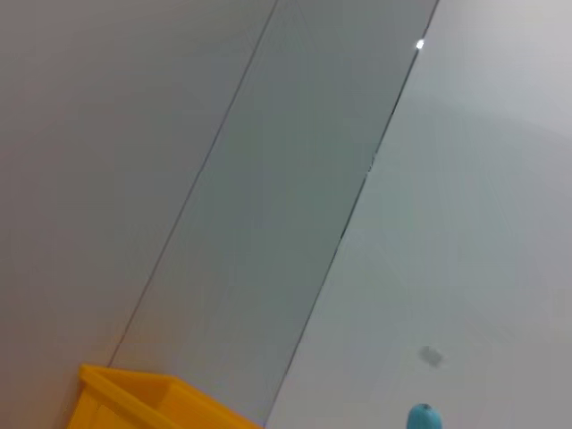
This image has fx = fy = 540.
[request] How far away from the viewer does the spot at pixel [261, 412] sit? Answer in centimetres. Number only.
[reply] 83.3
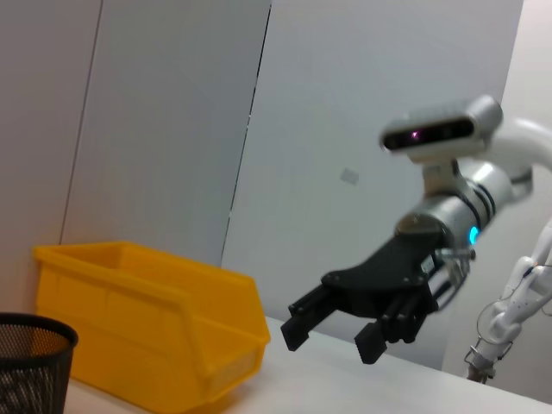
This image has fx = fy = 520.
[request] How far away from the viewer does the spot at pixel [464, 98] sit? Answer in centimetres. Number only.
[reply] 81.9
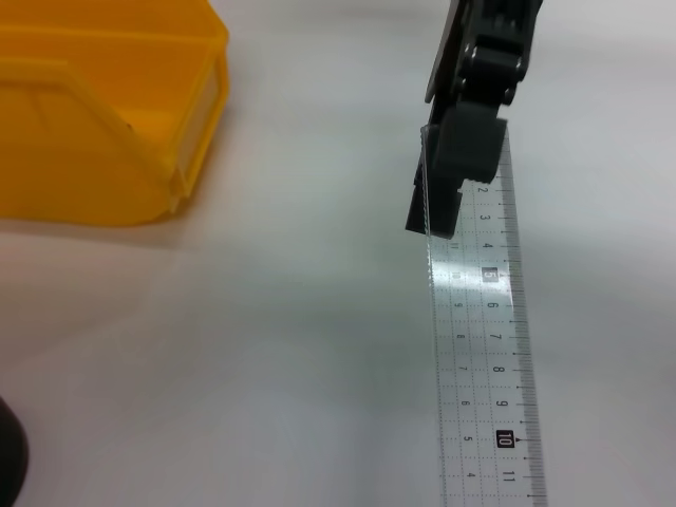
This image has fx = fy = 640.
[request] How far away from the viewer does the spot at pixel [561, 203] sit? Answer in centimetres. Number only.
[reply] 40.1
